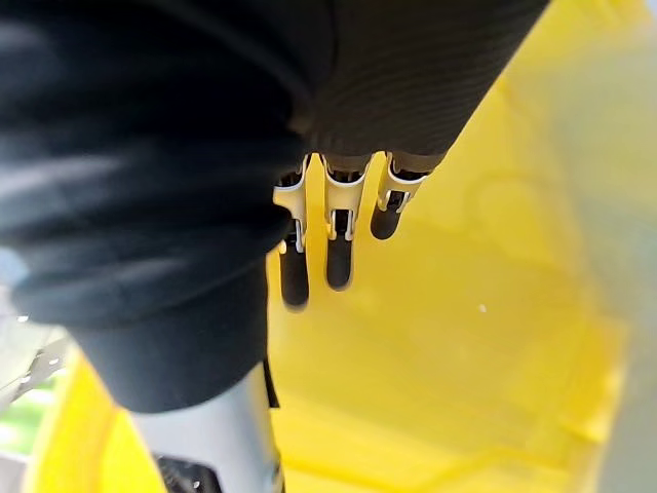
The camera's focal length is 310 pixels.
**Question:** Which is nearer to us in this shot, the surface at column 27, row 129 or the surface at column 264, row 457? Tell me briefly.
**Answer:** The surface at column 27, row 129 sits closer.

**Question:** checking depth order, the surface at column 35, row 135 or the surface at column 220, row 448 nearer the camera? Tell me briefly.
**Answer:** The surface at column 35, row 135 sits closer.

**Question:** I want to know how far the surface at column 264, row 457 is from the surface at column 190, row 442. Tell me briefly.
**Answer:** approx 2.1 cm

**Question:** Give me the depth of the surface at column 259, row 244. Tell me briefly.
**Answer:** Roughly 5.7 cm from the viewpoint.

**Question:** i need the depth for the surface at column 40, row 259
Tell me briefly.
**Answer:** About 4.7 cm.

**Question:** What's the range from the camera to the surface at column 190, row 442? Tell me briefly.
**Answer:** 6.8 cm, roughly.

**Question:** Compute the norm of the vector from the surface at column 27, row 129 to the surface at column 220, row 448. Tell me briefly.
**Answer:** Around 6.9 cm.

